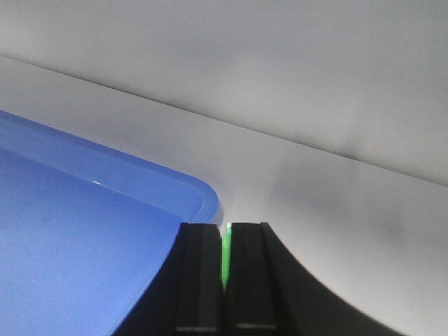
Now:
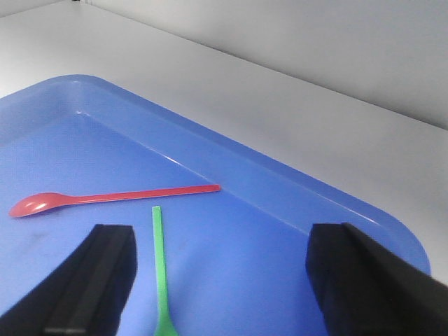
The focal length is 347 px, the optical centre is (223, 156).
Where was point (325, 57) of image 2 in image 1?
[181, 85]
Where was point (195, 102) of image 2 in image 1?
[72, 122]
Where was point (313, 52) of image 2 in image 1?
[172, 81]
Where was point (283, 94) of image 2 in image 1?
[149, 114]
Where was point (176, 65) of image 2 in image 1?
[58, 95]
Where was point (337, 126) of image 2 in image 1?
[189, 134]
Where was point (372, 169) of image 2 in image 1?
[208, 161]
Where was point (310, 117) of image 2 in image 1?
[168, 129]
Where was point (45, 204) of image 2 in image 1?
out of view
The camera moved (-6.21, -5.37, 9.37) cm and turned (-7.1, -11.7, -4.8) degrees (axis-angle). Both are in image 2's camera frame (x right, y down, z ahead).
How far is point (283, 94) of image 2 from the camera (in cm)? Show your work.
Same point in image 1: (149, 114)
Lens distortion: small
Without the rotation = (149, 114) rotated by (7.1, 11.7, 4.8) degrees = (226, 68)
Parallax in x = 226 − 283 = -57 px
Pixels from centre = 226 − 223 = 3 px
Depth = (focal length × move right − pixels from centre × move ahead) / parallax = (347 × (-6.21) − 3 × 9.37) / (-57) = (-2154.87 − 28.11) / (-57) = -2182.98 / (-57) = 38.3 cm
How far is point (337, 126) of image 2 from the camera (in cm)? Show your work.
Same point in image 1: (189, 134)
Lens distortion: small
Without the rotation = (189, 134) rotated by (7.1, 11.7, 4.8) degrees = (264, 90)
Parallax in x = 264 − 337 = -73 px
Pixels from centre = 264 − 223 = 41 px
Depth = (focal length × move right − pixels from centre × move ahead) / parallax = (347 × (-6.21) − 41 × 9.37) / (-73) = (-2154.87 − 384.17) / (-73) = -2539.04 / (-73) = 34.8 cm
